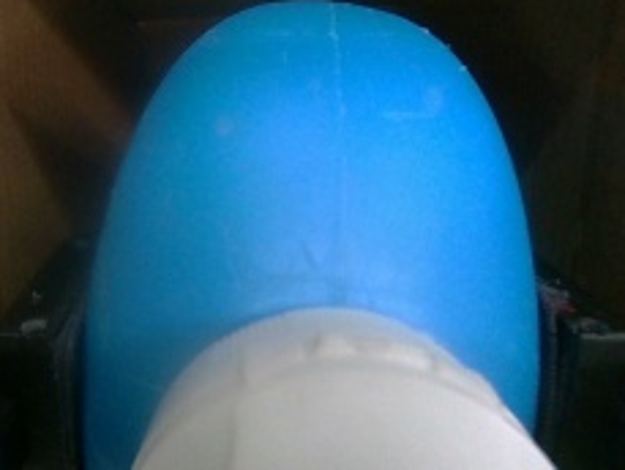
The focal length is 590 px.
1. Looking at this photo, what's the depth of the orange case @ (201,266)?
This image doesn't seem to have an orange case in it.
2. Can you see a blue-and-white bottle?
yes
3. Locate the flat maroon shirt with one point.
I can't answer that: there isn't a flat maroon shirt in the photo.
